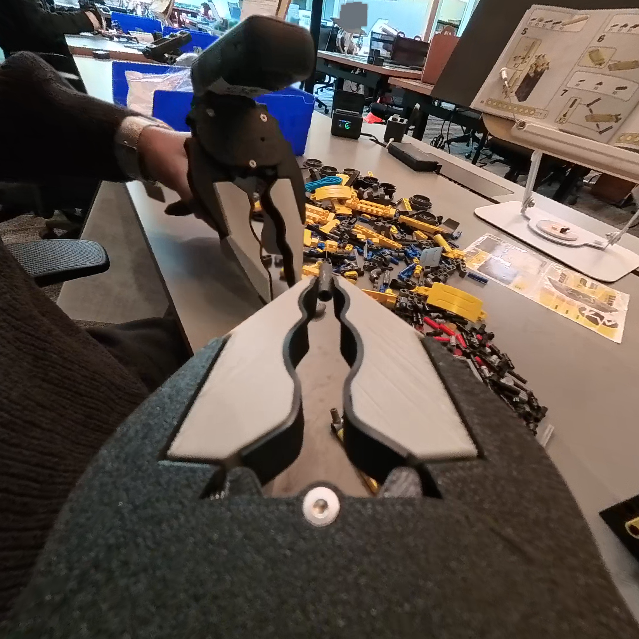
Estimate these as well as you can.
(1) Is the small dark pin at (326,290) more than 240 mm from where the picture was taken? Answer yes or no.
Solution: no
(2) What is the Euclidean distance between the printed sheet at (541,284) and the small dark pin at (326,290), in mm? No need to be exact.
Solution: 371 mm
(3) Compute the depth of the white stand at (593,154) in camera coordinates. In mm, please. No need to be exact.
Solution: 354 mm
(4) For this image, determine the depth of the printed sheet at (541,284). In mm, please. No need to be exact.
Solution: 381 mm
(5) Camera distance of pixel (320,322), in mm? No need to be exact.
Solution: 282 mm
